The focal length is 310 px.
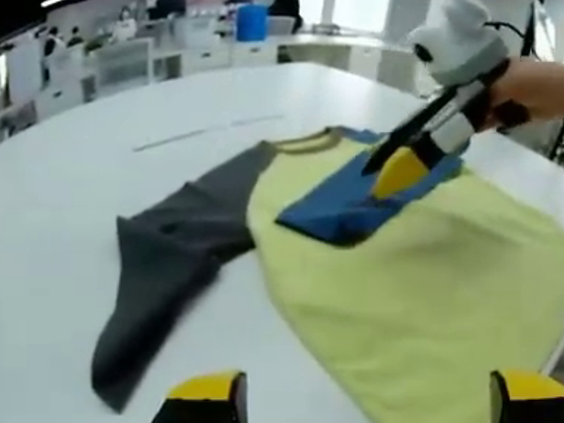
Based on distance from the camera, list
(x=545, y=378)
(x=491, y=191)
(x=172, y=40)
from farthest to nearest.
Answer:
(x=172, y=40)
(x=491, y=191)
(x=545, y=378)

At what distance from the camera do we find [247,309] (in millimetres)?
223

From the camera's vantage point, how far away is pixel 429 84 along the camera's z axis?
3.795 m

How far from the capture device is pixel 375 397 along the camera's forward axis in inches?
6.17

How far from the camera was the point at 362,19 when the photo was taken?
4594 mm

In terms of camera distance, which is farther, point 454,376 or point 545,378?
point 454,376

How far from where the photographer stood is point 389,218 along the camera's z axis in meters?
0.305

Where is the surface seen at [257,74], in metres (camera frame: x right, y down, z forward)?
(-0.102, -0.452, 0.970)

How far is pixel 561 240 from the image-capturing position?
0.268 meters

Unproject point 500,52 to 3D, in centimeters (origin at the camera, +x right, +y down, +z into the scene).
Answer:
(17.3, -14.7, 19.5)

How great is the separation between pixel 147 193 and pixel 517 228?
1.482ft

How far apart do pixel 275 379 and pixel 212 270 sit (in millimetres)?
105

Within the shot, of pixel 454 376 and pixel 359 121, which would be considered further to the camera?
pixel 359 121

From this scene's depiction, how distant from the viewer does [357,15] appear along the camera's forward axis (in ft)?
15.262

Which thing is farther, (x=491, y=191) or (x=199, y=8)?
(x=199, y=8)

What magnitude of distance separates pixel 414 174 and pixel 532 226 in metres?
0.216

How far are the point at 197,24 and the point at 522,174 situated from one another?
2.336m

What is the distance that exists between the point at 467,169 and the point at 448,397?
13.65 inches

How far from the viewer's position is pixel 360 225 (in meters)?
0.292

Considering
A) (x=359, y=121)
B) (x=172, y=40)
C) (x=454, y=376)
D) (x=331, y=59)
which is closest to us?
(x=454, y=376)

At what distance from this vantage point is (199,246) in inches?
10.36

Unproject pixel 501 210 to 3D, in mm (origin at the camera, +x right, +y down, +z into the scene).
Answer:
(269, -7, 318)

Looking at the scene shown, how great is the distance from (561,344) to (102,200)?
20.55 inches
